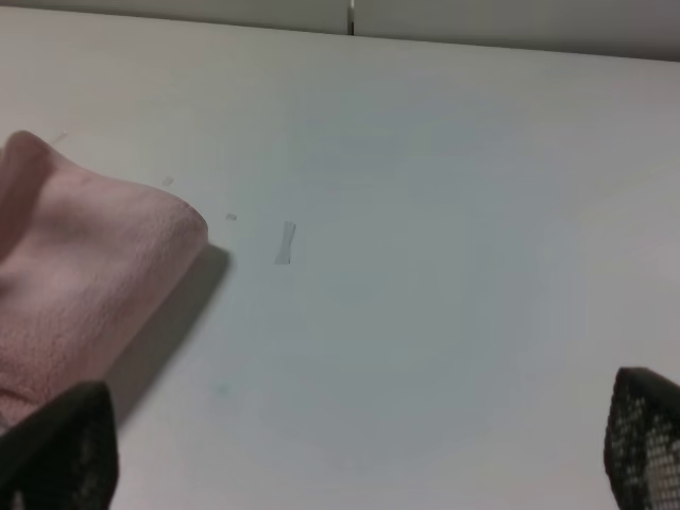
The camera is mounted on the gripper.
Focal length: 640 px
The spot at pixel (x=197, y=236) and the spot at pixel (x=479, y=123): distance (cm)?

28.5

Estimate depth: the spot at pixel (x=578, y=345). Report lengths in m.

0.432

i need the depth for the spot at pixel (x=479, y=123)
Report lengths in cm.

58.3

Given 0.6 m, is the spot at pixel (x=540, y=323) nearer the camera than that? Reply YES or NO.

YES

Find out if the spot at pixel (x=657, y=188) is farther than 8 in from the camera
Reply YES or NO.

YES

